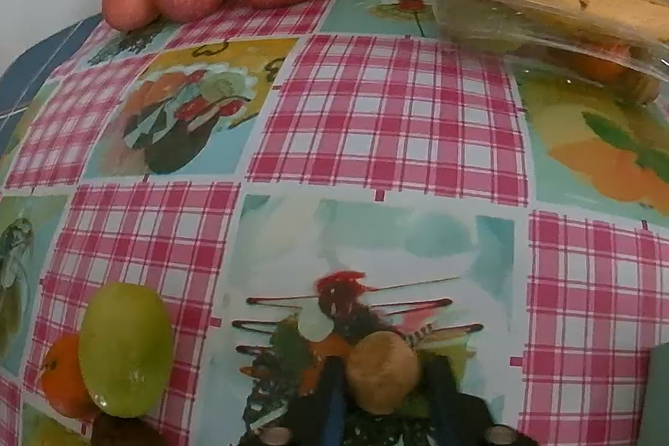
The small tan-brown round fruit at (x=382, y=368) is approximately 0.9 inches in width.
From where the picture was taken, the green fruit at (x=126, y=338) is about 3.9 inches away.
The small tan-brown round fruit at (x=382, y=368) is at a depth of 4.2 inches.
